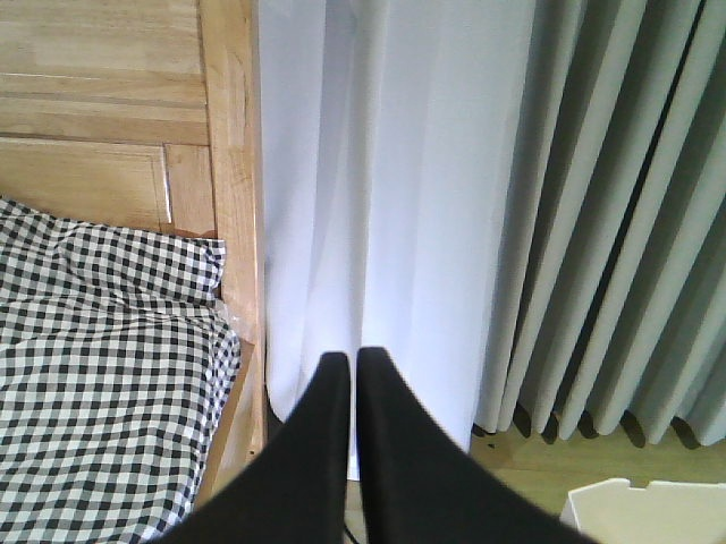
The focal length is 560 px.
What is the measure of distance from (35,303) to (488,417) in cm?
94.4

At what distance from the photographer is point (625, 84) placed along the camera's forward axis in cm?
96.9

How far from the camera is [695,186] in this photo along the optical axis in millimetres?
1017

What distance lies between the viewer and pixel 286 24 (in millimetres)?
851

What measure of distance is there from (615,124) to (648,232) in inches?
8.36

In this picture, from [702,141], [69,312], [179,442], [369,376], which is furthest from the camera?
[702,141]

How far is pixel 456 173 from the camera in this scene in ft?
2.98

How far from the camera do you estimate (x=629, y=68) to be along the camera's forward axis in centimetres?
94.8

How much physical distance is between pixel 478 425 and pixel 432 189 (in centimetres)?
68.7

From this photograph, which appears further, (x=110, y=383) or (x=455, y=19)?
(x=455, y=19)

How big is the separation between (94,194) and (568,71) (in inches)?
30.77

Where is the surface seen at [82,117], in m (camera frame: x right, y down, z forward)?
(-0.384, -0.189, 0.810)

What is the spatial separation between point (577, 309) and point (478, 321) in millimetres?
269

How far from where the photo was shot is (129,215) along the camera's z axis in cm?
86.4

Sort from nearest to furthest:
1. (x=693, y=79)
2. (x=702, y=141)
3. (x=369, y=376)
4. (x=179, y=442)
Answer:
(x=369, y=376), (x=179, y=442), (x=693, y=79), (x=702, y=141)

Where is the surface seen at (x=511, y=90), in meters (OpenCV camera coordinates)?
(0.241, -0.240, 0.849)

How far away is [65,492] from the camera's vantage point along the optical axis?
0.58m

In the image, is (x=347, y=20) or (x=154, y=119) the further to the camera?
(x=347, y=20)

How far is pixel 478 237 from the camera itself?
94.5cm

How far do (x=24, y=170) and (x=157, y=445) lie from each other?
476mm

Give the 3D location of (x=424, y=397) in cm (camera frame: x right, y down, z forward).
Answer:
(13.9, 27.8, 105.9)

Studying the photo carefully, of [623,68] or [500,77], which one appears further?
[623,68]

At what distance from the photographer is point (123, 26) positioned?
2.389ft
